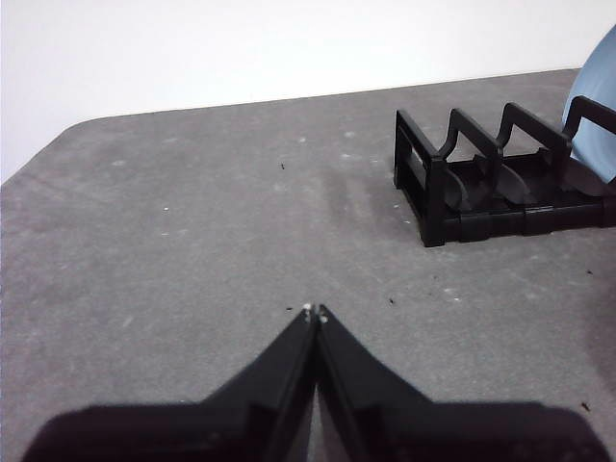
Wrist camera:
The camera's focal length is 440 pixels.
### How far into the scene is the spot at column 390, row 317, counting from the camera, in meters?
Approximately 0.298m.

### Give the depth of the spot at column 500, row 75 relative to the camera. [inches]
I'd say 30.5in.

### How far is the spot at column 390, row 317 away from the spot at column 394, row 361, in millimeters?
It comes to 38mm.

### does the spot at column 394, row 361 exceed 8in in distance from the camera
yes

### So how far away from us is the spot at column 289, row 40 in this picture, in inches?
Approximately 28.2in.

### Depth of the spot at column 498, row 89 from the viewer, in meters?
0.704m.

